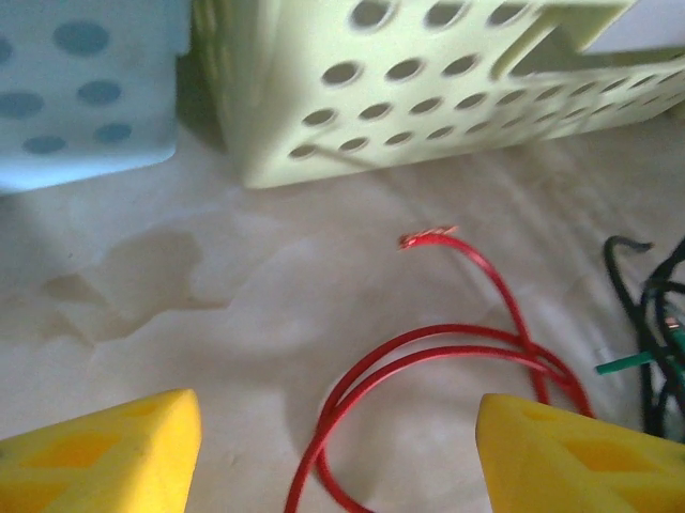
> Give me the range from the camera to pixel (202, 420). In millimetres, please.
108 mm
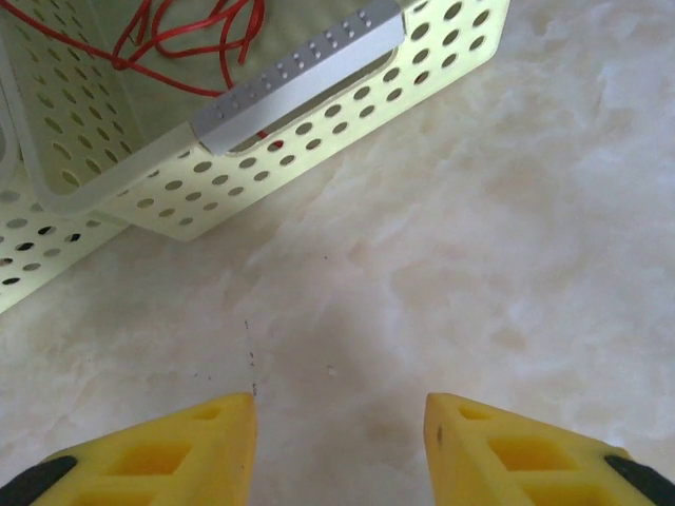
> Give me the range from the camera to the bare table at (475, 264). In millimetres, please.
190 mm
